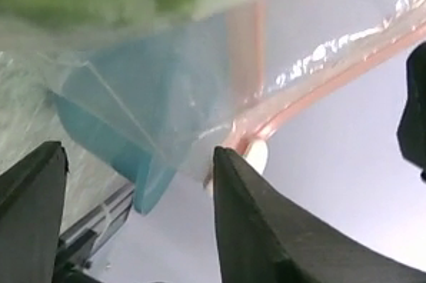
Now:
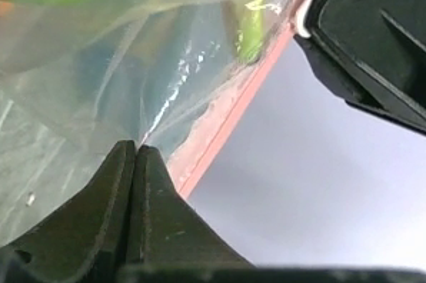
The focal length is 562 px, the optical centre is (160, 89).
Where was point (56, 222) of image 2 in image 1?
on the gripper
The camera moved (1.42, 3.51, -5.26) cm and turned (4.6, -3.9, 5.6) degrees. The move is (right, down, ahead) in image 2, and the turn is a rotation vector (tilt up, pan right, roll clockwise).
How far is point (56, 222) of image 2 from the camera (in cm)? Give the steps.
In image 1: it moves with the camera, so can't triangulate
Depth ≈ 9.1 cm
